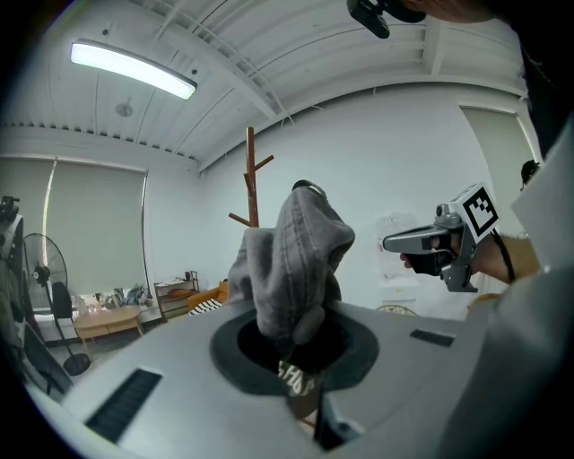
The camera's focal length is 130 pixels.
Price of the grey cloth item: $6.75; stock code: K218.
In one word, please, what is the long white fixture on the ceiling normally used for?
Lighting
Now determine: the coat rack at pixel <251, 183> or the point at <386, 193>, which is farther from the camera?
The point at <386, 193>.
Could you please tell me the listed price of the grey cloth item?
It is $6.75.
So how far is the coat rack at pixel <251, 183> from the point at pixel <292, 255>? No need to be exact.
0.44 meters.
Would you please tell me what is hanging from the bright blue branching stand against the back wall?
The branching stand is actually brown, and nothing appears to be hanging from its branches.
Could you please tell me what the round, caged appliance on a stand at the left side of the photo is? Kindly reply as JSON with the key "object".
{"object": "fan"}
